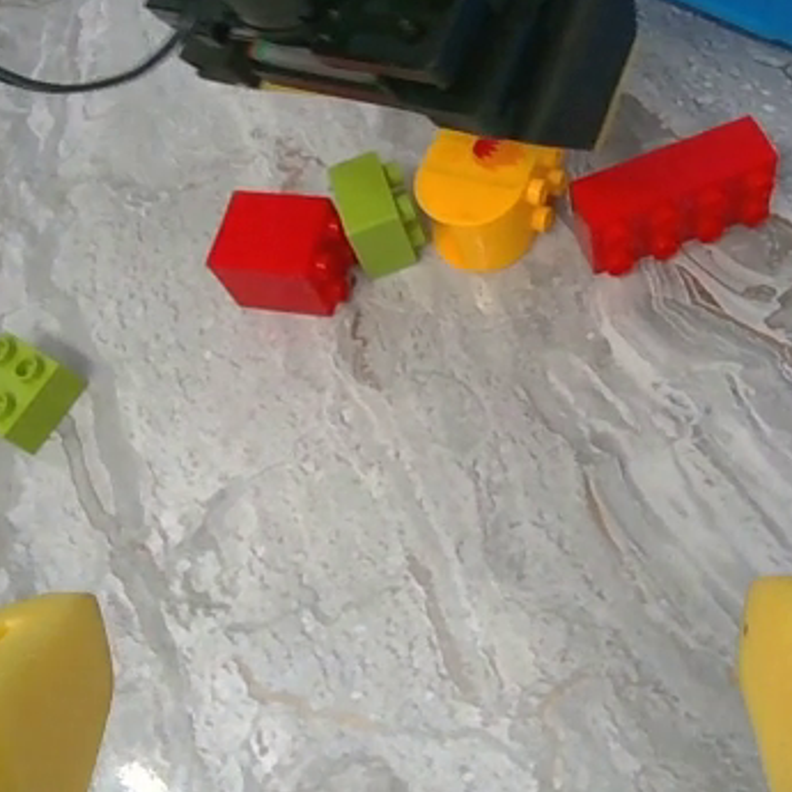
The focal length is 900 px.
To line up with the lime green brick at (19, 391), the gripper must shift left.
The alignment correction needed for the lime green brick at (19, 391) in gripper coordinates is 14 cm to the left and 10 cm down.
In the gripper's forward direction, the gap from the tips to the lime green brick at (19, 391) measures 20 cm.
